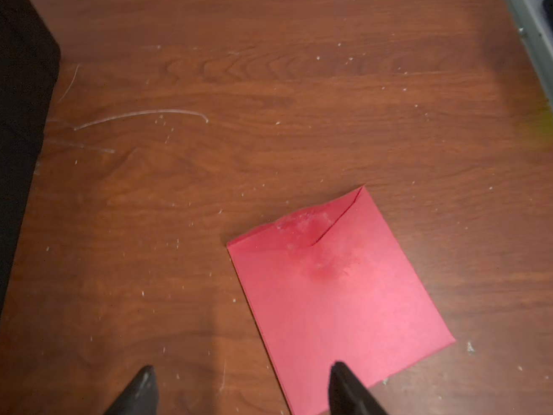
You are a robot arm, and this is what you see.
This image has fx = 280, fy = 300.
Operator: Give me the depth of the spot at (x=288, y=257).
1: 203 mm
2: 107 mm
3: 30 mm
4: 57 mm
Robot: 1
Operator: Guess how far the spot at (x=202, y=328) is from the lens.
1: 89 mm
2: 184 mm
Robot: 2
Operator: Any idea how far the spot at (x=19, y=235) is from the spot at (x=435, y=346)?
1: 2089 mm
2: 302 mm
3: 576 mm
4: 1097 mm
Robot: 2
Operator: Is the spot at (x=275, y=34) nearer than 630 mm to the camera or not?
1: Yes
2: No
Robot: 1
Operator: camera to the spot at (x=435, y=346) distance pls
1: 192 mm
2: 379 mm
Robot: 1
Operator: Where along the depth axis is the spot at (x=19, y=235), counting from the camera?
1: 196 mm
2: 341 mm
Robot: 1
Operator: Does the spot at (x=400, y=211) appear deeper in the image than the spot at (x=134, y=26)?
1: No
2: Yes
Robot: 1
